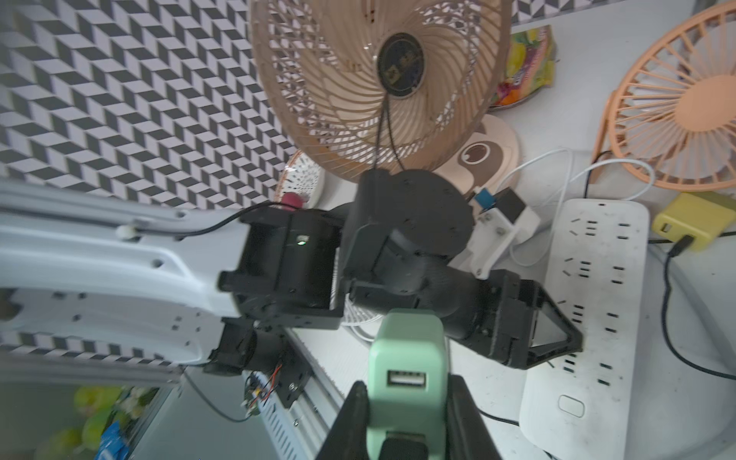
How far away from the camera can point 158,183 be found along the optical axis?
495 mm

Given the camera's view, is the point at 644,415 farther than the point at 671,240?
No

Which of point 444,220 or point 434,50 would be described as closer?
point 444,220

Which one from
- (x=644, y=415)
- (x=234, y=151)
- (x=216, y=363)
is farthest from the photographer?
(x=234, y=151)

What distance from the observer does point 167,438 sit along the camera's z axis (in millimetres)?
512

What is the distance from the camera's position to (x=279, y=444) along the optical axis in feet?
1.232

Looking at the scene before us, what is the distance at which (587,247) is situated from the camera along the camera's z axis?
10.46 inches

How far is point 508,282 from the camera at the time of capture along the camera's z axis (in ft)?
0.662

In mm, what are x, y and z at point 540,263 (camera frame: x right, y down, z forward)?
(190, 31, 294)

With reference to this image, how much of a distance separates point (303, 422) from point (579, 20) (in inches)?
27.93

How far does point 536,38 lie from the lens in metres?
0.386

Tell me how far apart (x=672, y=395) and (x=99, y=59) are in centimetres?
78.4

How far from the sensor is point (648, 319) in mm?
228

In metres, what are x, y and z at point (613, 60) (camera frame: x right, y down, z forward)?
(0.325, -0.221, 0.349)

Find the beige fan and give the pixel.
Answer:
(338, 79)

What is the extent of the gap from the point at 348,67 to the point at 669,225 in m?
0.325

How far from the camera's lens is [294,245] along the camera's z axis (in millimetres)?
177

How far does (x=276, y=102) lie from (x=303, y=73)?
0.115 feet
